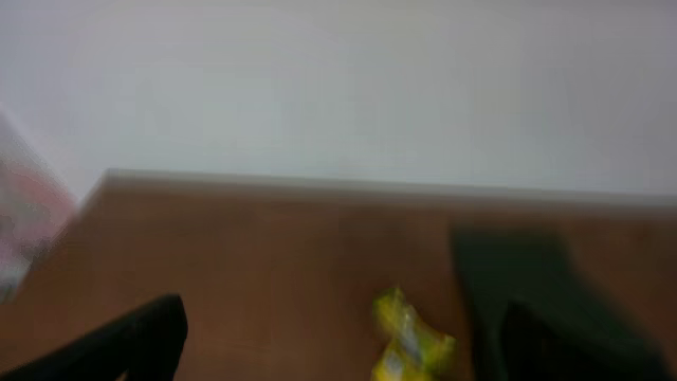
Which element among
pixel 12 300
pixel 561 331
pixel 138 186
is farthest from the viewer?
pixel 138 186

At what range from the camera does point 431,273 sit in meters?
0.565

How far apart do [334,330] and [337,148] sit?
328 mm

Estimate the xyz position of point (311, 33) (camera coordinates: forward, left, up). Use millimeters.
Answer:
(522, 45, 240)

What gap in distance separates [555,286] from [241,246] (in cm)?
52.6

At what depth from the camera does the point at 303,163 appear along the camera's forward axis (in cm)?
69.7

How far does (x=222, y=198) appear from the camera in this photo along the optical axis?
0.687 metres

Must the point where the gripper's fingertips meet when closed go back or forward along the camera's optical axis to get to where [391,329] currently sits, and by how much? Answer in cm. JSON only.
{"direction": "forward", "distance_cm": 39.3}

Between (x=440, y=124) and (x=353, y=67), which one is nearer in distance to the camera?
(x=353, y=67)

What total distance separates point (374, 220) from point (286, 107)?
10.32 inches

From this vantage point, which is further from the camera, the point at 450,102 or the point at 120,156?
the point at 120,156

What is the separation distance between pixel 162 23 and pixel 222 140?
22.2 cm

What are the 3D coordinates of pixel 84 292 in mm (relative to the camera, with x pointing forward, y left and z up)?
(543, 411, -162)

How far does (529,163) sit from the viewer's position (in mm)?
639

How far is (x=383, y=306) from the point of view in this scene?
1.678 ft

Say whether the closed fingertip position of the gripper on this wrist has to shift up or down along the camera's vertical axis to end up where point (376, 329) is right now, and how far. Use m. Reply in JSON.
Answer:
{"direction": "down", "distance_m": 0.168}

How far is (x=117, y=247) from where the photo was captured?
1.983 feet

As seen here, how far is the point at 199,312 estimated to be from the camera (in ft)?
1.703

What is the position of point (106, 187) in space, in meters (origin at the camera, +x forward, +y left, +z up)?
(0.712, 0.491, 0.007)

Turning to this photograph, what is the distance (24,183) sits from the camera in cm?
74.8

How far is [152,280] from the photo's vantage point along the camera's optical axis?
558 mm

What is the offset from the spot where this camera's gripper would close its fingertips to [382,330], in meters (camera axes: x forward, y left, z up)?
(0.403, -0.061, -0.169)

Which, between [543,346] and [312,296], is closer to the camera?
[543,346]

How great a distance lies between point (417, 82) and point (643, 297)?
490mm

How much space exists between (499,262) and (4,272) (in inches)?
32.95

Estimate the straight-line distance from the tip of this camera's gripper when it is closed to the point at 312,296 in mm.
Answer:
462

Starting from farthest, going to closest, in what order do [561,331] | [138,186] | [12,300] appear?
[138,186], [12,300], [561,331]
